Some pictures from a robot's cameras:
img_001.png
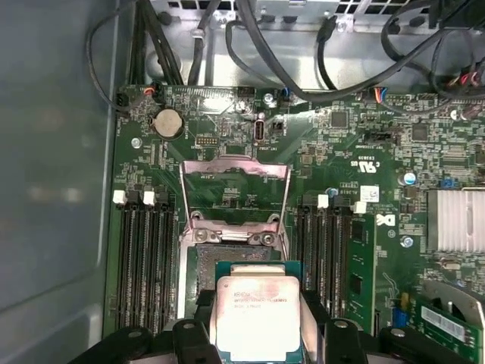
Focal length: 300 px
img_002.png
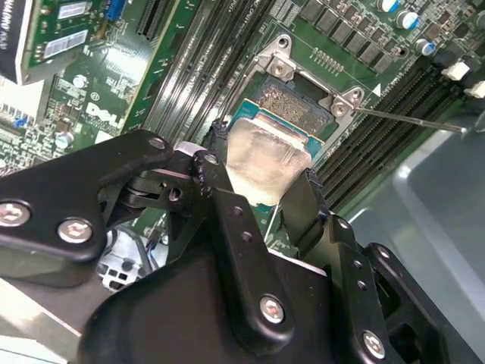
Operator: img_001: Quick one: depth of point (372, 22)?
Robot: Estimated at 9.3 in.
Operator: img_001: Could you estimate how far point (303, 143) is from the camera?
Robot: The depth is 8.5 in.
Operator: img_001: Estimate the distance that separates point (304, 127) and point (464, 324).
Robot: It comes to 5.7 in.
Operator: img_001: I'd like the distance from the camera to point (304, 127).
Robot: Point (304, 127) sits about 8.5 in away.
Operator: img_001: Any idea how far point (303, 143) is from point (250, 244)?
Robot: approx 3.2 in
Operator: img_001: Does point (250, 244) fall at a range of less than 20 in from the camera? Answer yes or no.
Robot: yes
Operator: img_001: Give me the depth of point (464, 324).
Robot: 5.7 in from the camera.
